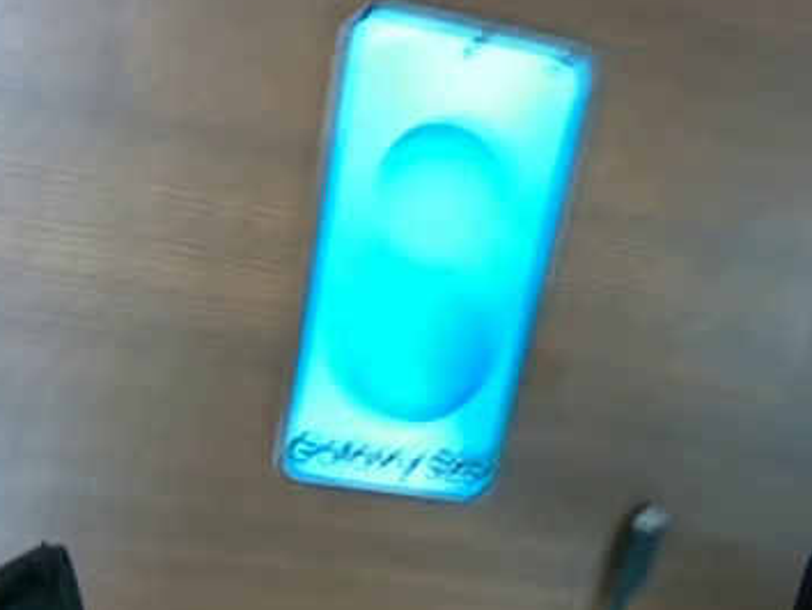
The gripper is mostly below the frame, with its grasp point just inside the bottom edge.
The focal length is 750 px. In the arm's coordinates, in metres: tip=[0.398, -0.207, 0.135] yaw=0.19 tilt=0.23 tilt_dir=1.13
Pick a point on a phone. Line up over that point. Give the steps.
Phone: pixel (457, 106)
Where the gripper would land: (380, 314)
Error right in the picture ≈ 0.023 m
Error up in the picture ≈ 0.062 m
Picture right, in the arm's axes = (cos(yaw), sin(yaw)) = (cos(0.19), sin(0.19)) = (0.982, 0.189)
Picture up, in the arm's axes = (-sin(yaw), cos(yaw)) = (-0.189, 0.982)
Move = error right * picture right + error up * picture up = 0.023 * (0.982, 0.189) + 0.062 * (-0.189, 0.982) = (0.011, 0.065) m
Goal = tip + move = (0.398, -0.207) + (0.011, 0.065) = (0.409, -0.142) m
Length of the move = sqrt(0.011^2 + 0.065^2) = 0.066 m
Lined up already (within 0.02 m)? 0.066 >= 0.02, so no
